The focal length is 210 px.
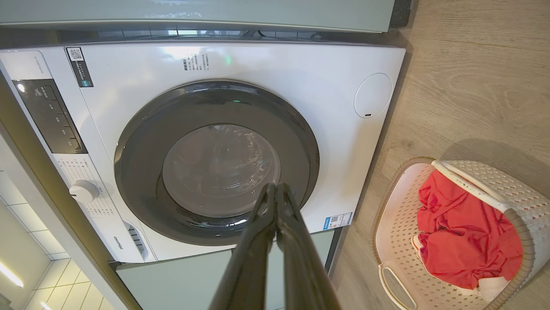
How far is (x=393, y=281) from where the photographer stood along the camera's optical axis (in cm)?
46.4

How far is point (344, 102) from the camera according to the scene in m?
0.533

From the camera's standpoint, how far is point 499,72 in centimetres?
35.2

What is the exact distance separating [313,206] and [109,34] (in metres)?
0.670

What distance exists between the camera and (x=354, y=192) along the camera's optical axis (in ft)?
2.352

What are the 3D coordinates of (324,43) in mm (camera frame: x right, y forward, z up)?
(114, 461, 241)

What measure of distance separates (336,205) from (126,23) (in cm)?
72.6

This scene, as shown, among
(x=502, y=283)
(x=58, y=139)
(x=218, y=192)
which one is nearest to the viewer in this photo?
(x=502, y=283)

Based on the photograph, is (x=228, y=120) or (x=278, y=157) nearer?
(x=228, y=120)

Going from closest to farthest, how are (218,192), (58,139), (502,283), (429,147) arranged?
(502,283), (58,139), (429,147), (218,192)

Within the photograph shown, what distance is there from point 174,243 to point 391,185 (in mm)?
611

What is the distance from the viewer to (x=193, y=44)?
0.406 metres

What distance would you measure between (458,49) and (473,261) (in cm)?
40.7

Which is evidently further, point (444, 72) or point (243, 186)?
point (243, 186)

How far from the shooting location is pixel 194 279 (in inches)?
29.58

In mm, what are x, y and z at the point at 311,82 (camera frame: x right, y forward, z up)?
(89, 489, 164)

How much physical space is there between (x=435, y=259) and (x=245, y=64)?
560 millimetres

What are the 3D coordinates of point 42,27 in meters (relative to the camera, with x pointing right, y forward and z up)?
(-0.406, 0.350, 0.224)

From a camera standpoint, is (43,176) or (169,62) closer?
(169,62)

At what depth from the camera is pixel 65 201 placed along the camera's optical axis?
1.642ft

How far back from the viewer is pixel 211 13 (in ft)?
1.303

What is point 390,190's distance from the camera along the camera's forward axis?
44.2 cm

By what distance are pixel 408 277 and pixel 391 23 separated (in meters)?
0.573
